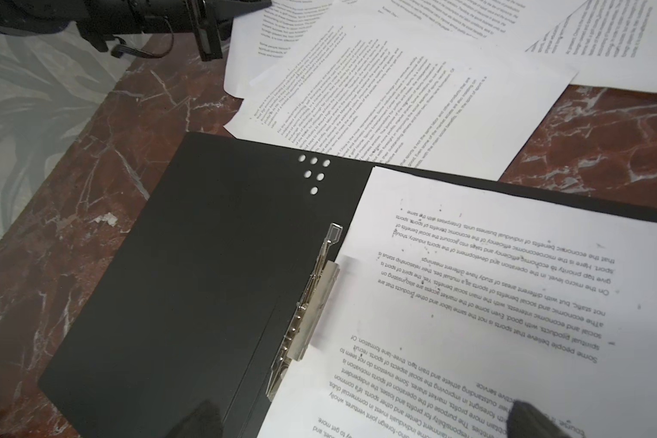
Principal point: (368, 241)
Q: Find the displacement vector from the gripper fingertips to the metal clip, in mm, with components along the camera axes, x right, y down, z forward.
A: (-26, -33, 119)
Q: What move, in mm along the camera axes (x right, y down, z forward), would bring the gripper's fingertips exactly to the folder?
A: (-162, 24, 170)
